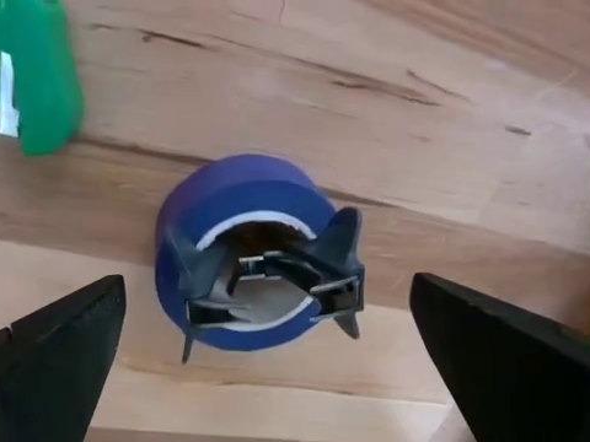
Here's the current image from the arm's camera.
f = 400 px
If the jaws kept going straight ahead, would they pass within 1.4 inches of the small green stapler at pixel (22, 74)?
No.
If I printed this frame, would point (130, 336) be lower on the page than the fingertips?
Yes.
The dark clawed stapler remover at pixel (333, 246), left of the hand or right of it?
Right.
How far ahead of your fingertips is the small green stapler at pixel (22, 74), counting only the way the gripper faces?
Roughly 0.6 centimetres.
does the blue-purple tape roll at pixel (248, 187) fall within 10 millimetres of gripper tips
No.
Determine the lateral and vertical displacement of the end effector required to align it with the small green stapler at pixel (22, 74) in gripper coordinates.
Left by 6.3 centimetres, up by 5.6 centimetres.
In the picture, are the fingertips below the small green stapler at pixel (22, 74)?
Yes.
